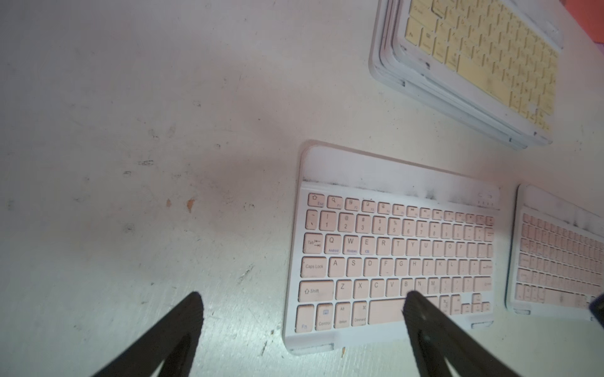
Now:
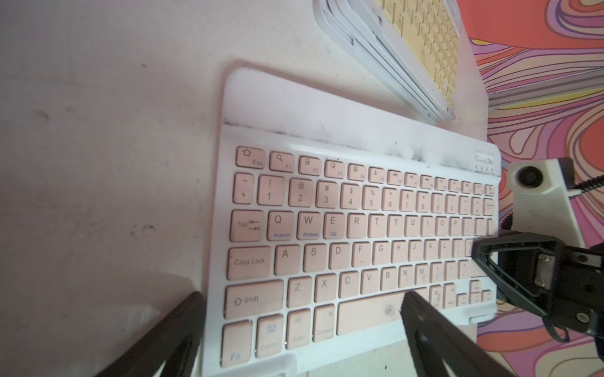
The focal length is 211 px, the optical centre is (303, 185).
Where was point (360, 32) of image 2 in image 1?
[411, 76]
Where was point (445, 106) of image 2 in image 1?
[531, 130]
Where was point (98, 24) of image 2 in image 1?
[242, 103]
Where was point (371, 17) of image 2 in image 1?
[418, 65]
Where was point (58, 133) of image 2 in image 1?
[222, 154]
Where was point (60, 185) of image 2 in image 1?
[220, 177]
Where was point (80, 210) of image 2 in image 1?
[225, 190]
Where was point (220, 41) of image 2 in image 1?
[299, 101]
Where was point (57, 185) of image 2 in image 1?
[219, 178]
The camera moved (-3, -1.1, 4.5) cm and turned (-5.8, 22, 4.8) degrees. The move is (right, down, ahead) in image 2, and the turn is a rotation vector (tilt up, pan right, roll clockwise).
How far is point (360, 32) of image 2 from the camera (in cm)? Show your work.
In image 1: (411, 76)
Lens distortion: small, but non-square pixels can throw off triangulation
Depth by eye ~ 15.5 cm
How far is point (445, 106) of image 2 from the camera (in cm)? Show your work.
In image 1: (531, 130)
Lens distortion: small
Without the rotation = (531, 130) rotated by (5.8, -22, -4.8) degrees = (402, 112)
Parallax in x = 402 - 445 = -43 px
Pixels from centre = 402 - 303 = 99 px
Depth = (focal length * move right - pixels from centre * move ahead) / parallax = (211 * (-3) - 99 * 4.5) / (-43) = (-633 - 445.5) / (-43) = -1078.5 / (-43) = 25.1 cm
